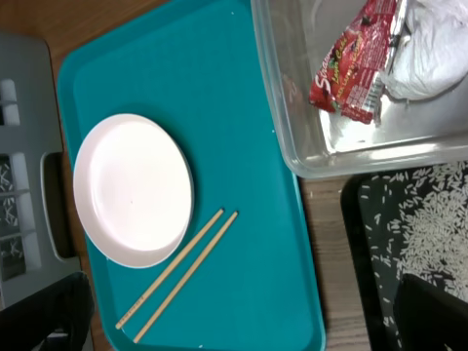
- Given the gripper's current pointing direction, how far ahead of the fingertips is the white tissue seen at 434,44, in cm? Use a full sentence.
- The approach depth from the fingertips to the white tissue seen at 434,44 is about 17.2 cm.
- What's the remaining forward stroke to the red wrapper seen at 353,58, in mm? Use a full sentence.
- Depth-wise, along the approach, the red wrapper seen at 353,58 lies in front of the fingers by 208 mm.
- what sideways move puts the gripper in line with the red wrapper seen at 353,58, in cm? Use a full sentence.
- Taken left-right from the claw, the red wrapper seen at 353,58 is located 9.2 cm to the right.
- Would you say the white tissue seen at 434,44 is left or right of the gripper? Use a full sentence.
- Relative to the gripper, the white tissue seen at 434,44 is on the right.
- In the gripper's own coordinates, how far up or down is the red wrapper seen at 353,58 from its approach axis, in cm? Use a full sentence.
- In the tool frame, the vertical correction needed to align with the red wrapper seen at 353,58 is 4.9 cm up.
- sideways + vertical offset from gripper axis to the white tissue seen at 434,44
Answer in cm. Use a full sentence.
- The alignment correction needed for the white tissue seen at 434,44 in the gripper's own frame is 13.7 cm to the right and 6.3 cm up.
